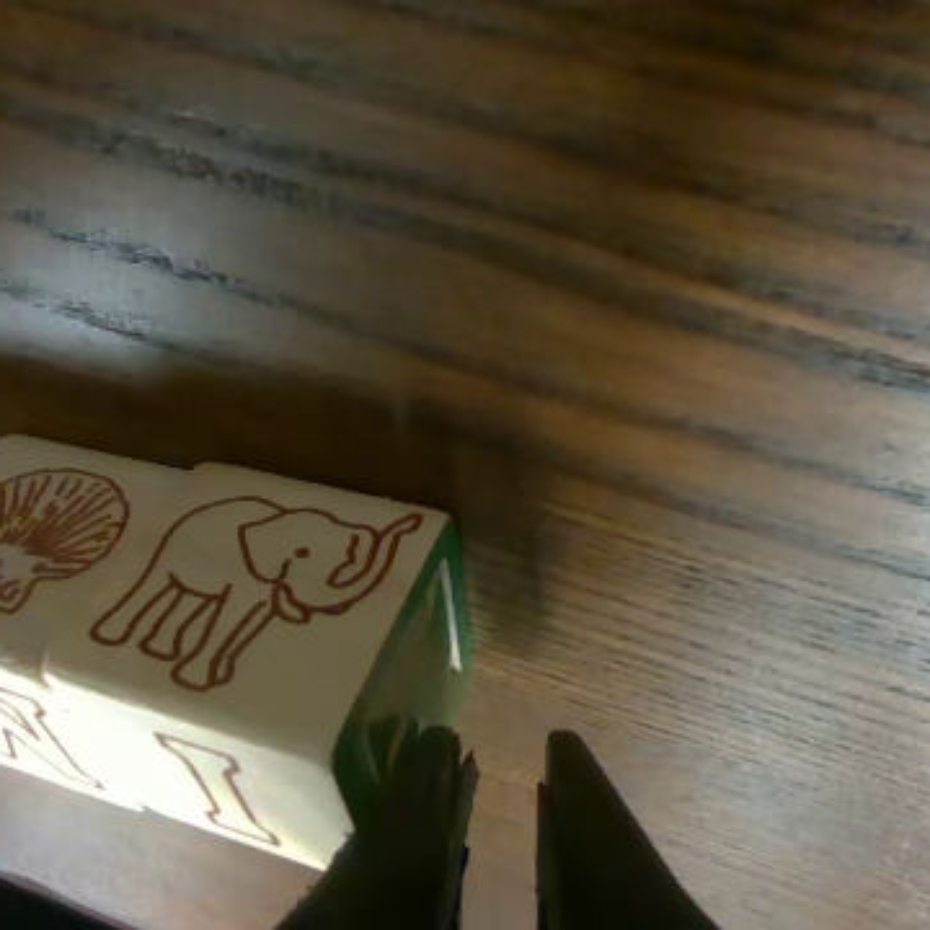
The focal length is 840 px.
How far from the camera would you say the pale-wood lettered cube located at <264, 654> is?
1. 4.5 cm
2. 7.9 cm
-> 2. 7.9 cm
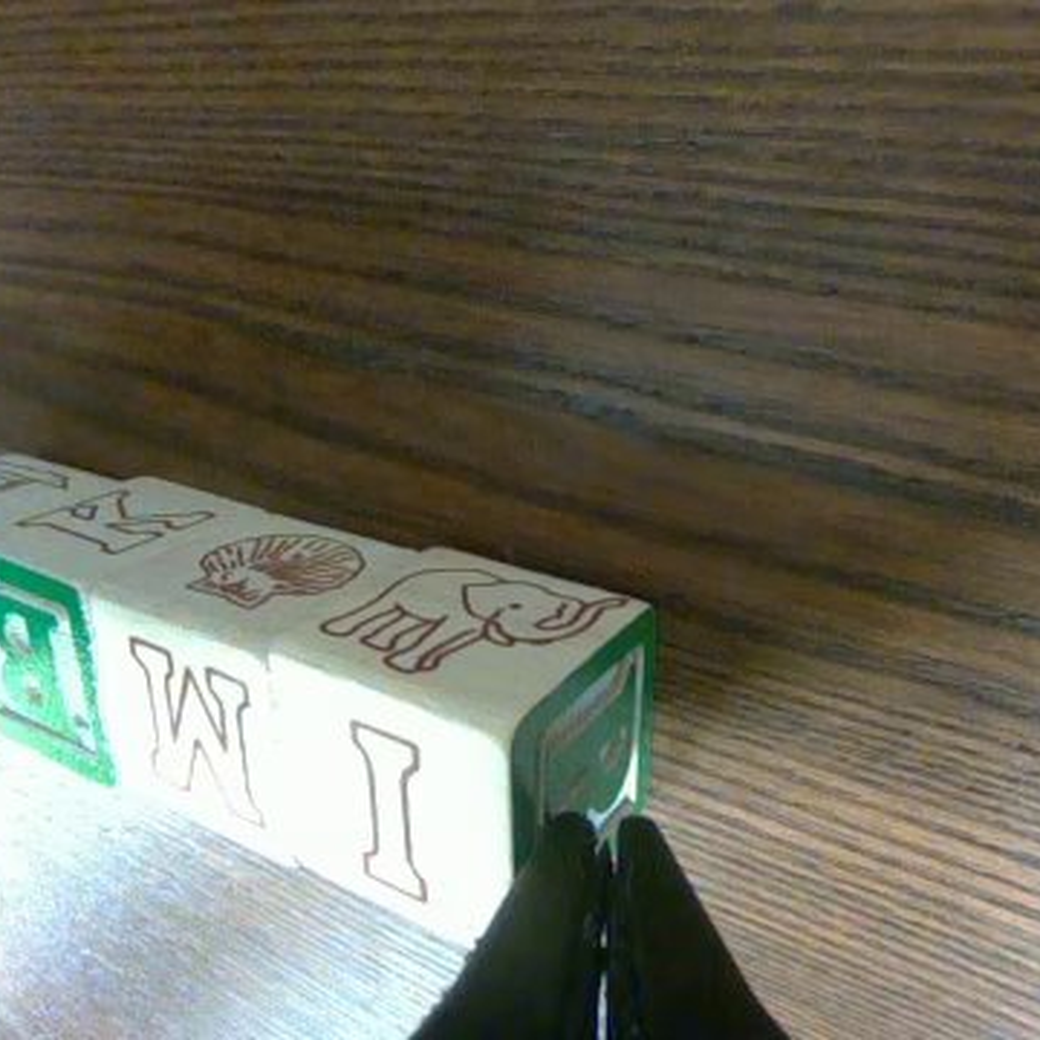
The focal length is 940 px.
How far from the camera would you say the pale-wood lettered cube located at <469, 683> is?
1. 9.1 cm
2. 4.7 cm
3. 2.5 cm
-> 1. 9.1 cm
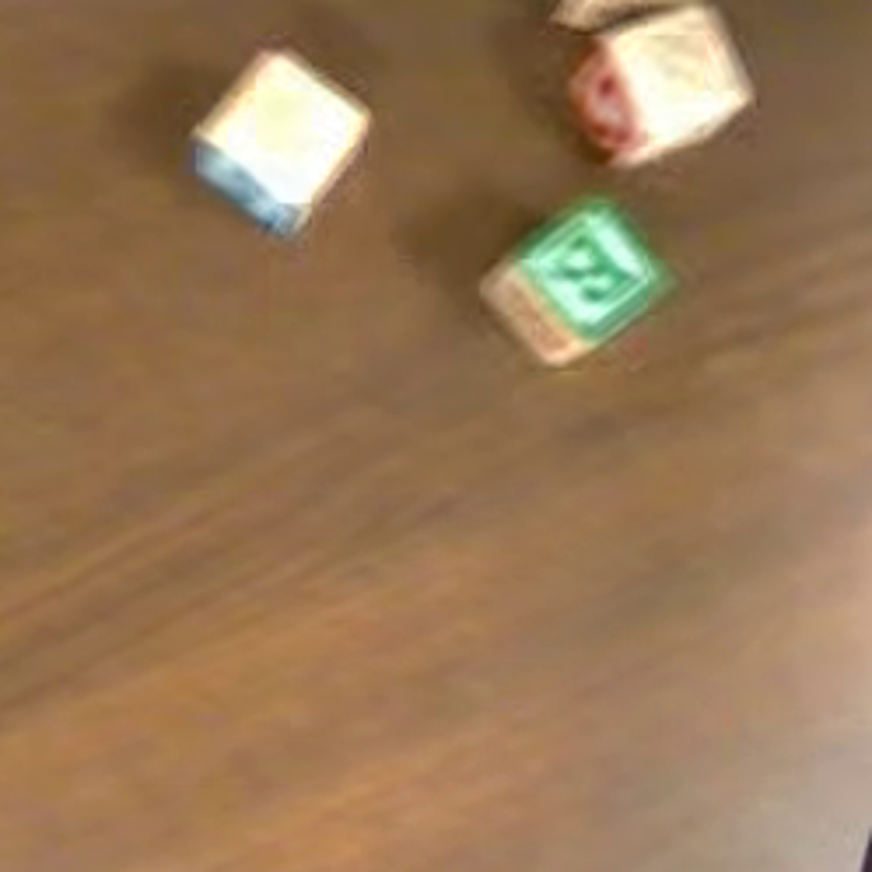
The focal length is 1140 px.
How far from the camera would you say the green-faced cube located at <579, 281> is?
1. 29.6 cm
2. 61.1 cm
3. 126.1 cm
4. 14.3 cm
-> 1. 29.6 cm
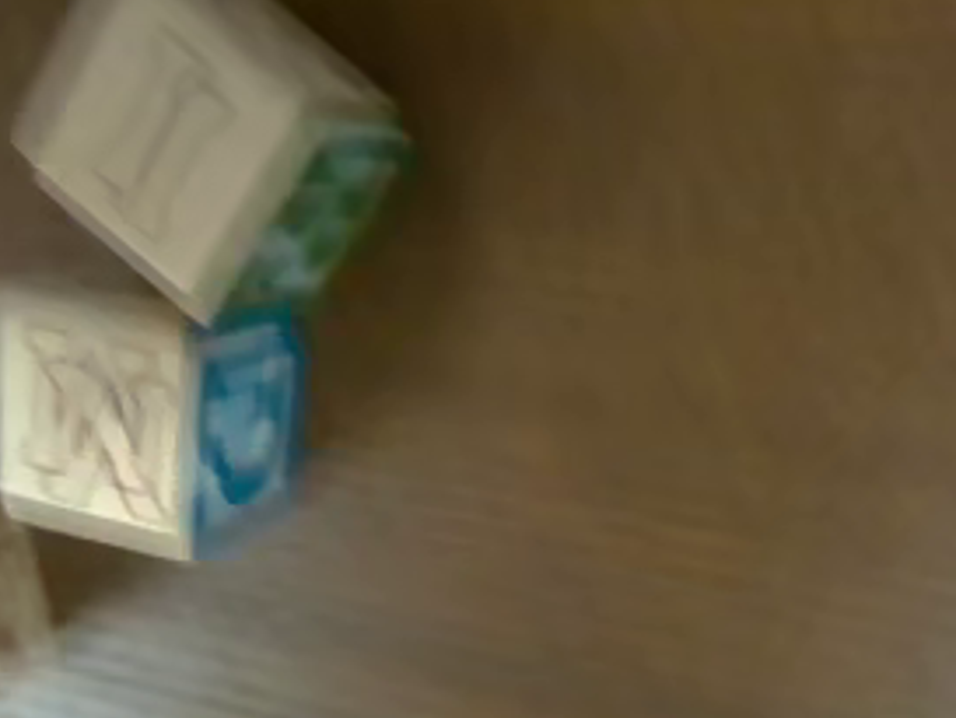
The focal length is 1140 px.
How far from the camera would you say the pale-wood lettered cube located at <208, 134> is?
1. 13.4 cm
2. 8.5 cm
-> 1. 13.4 cm
